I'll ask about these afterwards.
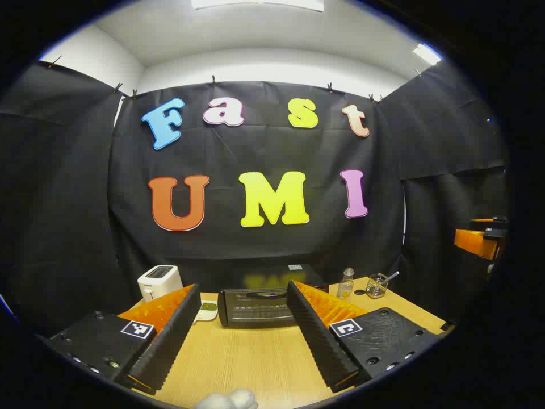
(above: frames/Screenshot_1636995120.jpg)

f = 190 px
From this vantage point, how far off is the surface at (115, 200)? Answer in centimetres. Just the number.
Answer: 66.6
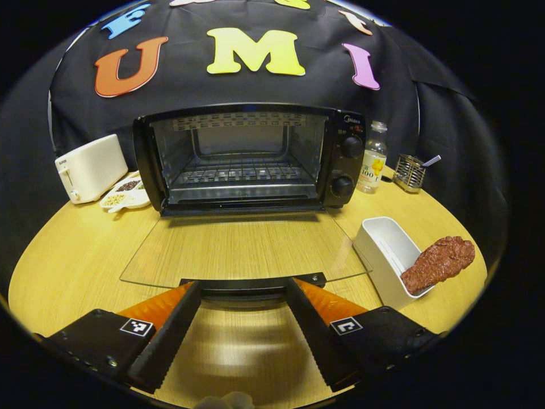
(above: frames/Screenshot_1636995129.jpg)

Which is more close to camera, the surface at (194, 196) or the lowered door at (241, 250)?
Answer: lowered door at (241, 250)
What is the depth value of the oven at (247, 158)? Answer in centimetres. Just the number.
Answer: 44.0
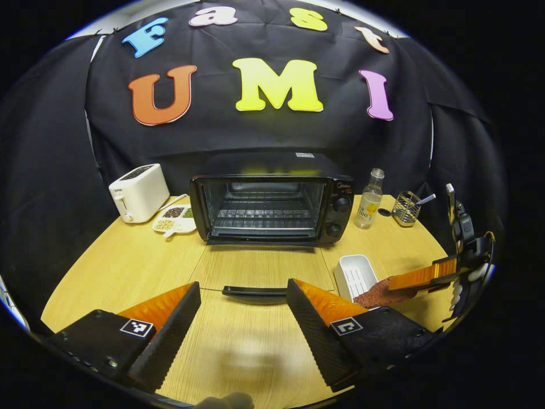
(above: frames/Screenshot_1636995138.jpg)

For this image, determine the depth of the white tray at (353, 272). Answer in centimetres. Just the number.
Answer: 34.4
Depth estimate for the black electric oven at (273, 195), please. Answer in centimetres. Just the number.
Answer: 57.8
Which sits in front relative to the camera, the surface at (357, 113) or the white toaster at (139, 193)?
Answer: white toaster at (139, 193)
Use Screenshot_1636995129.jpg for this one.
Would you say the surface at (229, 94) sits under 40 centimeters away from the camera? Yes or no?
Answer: No.
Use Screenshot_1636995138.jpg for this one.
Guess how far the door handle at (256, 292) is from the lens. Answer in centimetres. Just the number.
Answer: 27.9
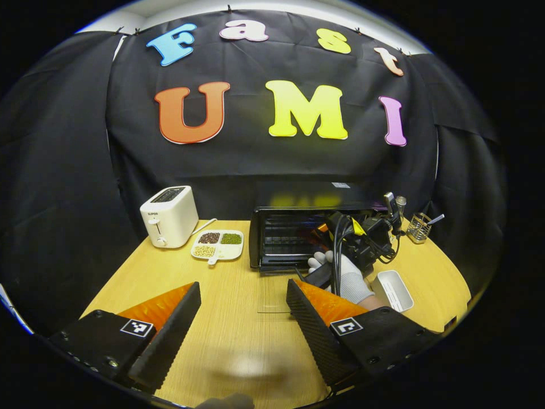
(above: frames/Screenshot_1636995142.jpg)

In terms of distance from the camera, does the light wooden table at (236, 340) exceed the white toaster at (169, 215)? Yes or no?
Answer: No.
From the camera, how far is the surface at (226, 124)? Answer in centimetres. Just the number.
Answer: 64.1
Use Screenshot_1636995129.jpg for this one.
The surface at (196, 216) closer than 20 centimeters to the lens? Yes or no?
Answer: No.
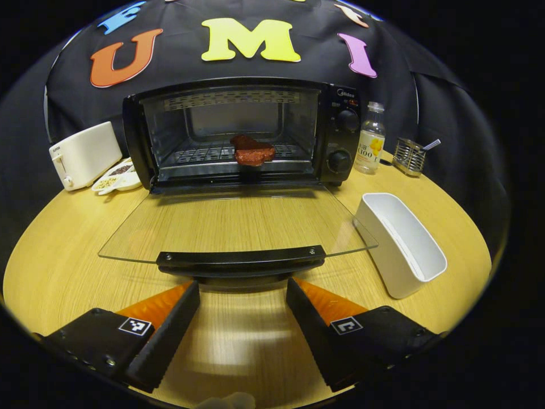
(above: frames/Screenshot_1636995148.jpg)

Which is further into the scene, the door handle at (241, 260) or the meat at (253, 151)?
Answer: meat
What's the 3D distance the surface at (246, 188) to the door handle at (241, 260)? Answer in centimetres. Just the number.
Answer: 16.8
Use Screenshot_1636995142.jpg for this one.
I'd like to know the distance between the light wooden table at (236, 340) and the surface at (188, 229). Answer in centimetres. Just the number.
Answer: 42.8
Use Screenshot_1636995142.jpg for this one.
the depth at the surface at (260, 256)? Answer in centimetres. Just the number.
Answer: 43.4
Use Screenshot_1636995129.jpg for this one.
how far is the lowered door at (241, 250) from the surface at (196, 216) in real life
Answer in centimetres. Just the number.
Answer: 10.8
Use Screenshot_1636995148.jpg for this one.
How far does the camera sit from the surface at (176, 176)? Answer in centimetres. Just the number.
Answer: 26.0
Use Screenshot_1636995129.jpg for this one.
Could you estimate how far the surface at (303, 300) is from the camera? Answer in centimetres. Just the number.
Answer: 11.0
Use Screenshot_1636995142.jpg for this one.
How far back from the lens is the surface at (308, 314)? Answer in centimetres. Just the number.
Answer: 9.5
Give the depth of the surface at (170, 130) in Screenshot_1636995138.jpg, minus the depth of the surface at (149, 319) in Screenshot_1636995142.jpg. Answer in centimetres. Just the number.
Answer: 52.5
